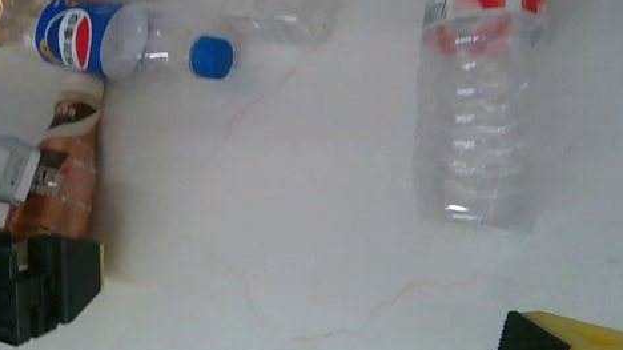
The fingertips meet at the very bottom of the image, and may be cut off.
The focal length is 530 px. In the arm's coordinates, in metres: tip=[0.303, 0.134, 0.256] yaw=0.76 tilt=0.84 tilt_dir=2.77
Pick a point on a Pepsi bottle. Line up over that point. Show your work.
Pepsi bottle: pixel (116, 41)
Where the gripper would land: (424, 305)
Error right in the picture ≈ -0.198 m
Error up in the picture ≈ 0.188 m
Picture right, in the arm's axes = (cos(yaw), sin(yaw)) = (cos(0.76), sin(0.76)) = (0.725, 0.689)
Picture up, in the arm's axes = (-sin(yaw), cos(yaw)) = (-0.689, 0.725)
Move = error right · picture right + error up · picture up = -0.198 · (0.725, 0.689) + 0.188 · (-0.689, 0.725) = (-0.273, 0.000) m
Target = tip + move = (0.303, 0.134) + (-0.273, 0.000) = (0.030, 0.134) m
Length of the move = √((-0.273)² + 0.000²) = 0.273 m
Already lined up (within 0.02 m)? 0.273 ≥ 0.02, so no
